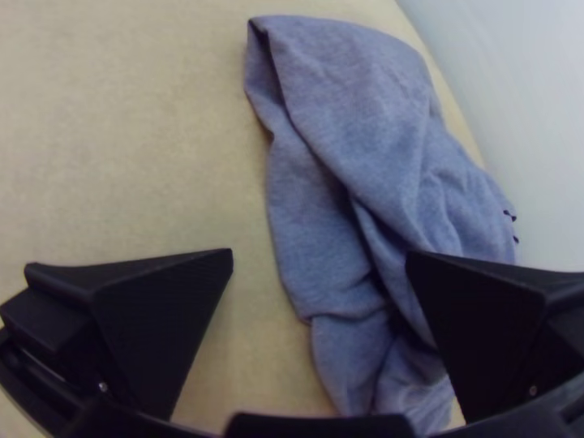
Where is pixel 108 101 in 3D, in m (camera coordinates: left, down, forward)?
(0.089, -0.051, 0.102)

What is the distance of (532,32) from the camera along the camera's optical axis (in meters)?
0.23

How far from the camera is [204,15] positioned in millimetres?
138

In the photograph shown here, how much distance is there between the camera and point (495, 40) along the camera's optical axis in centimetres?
28.3

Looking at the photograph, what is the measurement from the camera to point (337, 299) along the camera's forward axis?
126 mm

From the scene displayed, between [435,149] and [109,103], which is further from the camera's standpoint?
[435,149]

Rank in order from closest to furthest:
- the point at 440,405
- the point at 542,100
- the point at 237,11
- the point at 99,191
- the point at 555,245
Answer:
the point at 99,191 → the point at 440,405 → the point at 237,11 → the point at 542,100 → the point at 555,245

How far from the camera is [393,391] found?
11.1 centimetres

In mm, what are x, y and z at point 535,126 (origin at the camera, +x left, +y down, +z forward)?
(-380, -135, 293)

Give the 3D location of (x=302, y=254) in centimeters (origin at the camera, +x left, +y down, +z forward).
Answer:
(-0.5, 1.7, 13.3)

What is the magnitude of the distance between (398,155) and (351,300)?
71mm

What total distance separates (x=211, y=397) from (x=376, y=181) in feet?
0.40

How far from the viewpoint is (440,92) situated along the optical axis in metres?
0.32

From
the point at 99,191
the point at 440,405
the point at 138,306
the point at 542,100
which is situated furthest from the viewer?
the point at 542,100

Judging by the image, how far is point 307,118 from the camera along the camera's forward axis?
121 mm

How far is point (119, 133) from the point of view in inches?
4.09

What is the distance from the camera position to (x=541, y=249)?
0.35 metres

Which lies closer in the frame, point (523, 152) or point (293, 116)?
point (293, 116)

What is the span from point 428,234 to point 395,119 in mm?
59

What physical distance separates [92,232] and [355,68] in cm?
14.7

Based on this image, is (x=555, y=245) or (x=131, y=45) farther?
(x=555, y=245)

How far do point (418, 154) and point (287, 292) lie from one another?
0.312ft
